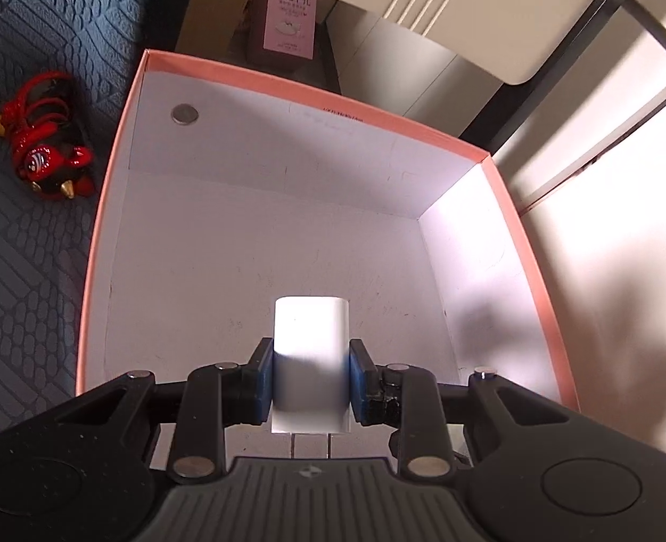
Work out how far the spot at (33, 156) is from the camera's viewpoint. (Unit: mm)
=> ~202 mm
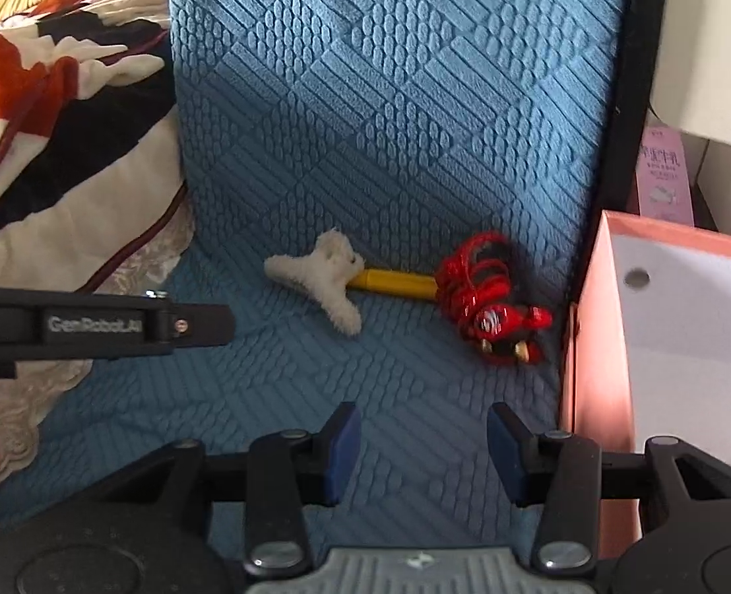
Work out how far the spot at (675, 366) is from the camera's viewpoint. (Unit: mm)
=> ~322 mm
